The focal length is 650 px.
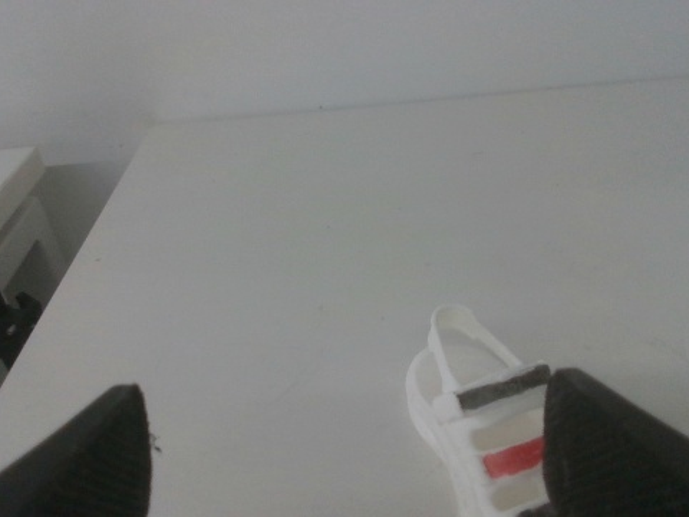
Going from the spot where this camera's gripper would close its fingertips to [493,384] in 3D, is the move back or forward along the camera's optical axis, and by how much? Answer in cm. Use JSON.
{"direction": "forward", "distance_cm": 13.7}

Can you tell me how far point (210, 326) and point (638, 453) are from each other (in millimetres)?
305

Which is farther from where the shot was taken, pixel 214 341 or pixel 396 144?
pixel 396 144

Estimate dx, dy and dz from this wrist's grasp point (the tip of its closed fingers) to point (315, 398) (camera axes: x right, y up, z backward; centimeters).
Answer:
(-1.6, -3.7, -19.8)

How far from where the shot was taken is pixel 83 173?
0.655 m

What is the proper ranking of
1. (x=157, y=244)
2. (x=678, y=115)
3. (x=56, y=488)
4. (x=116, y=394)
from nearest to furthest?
(x=56, y=488) < (x=116, y=394) < (x=157, y=244) < (x=678, y=115)

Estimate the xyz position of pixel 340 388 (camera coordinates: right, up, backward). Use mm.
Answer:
(-2, -64, -321)

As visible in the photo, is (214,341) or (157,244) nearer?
(214,341)

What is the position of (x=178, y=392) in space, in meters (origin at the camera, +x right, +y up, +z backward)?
(-0.084, -0.068, -0.329)

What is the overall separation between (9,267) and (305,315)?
0.317 meters

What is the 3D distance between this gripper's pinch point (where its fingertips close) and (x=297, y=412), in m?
0.198

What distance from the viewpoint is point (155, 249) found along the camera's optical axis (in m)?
0.446

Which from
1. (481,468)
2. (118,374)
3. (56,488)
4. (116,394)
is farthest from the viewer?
(118,374)

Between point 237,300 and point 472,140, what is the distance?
263mm

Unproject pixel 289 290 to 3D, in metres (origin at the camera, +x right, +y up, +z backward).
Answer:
(-0.033, -0.020, -0.393)

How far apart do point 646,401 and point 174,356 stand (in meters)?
0.236

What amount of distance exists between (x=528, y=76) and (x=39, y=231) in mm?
483

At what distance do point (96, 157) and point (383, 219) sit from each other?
1.130ft

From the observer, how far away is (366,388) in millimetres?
320

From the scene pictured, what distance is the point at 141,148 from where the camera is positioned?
1.992 ft

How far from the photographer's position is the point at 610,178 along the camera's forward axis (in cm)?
46.8

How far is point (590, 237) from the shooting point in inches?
16.12

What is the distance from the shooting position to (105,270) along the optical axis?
1.409 feet

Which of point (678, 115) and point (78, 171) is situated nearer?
point (678, 115)

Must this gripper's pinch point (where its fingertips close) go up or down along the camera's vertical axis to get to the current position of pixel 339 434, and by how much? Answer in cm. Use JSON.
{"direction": "down", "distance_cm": 5.0}

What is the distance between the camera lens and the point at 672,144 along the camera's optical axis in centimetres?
50.4

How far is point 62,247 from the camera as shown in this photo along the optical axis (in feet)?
2.303
